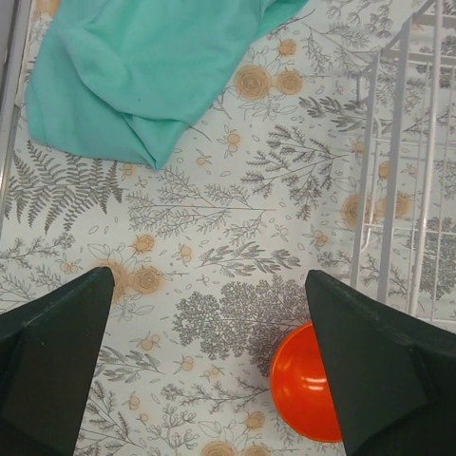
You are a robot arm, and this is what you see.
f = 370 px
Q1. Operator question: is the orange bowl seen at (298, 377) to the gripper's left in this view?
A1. no

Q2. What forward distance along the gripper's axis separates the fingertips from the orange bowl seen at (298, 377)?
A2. 4.2 centimeters

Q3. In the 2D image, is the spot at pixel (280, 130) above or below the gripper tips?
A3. above

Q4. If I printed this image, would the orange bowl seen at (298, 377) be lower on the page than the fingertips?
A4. yes

